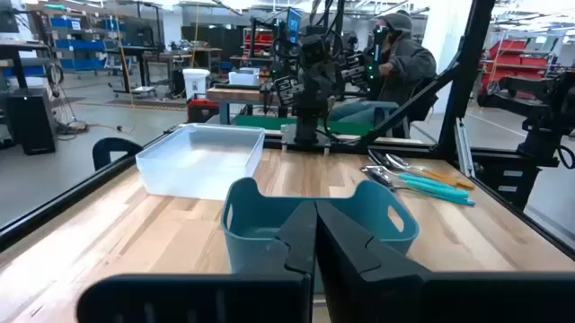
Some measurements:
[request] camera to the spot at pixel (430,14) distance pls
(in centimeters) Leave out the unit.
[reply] 446.4
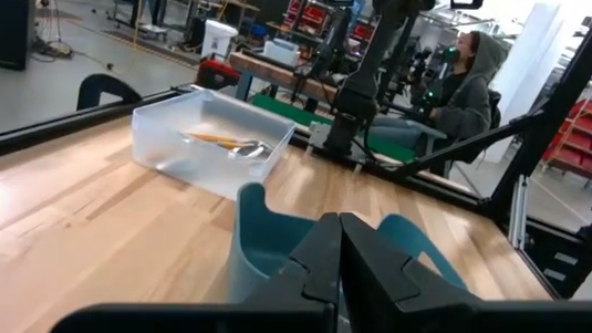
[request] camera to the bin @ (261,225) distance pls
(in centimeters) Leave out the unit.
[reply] 38.8
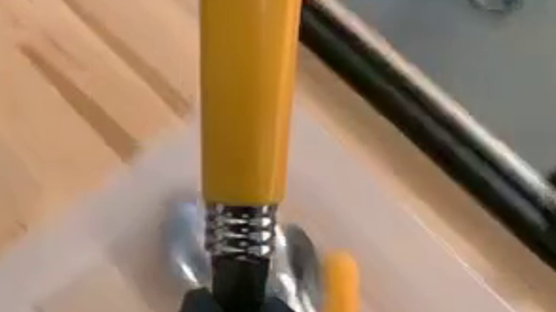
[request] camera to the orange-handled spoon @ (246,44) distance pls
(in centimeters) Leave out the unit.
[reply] 9.4
